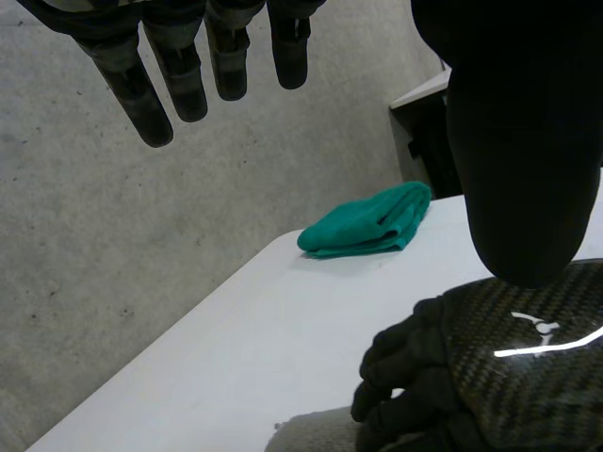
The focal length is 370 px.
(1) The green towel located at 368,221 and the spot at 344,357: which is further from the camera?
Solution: The green towel located at 368,221, I'd say.
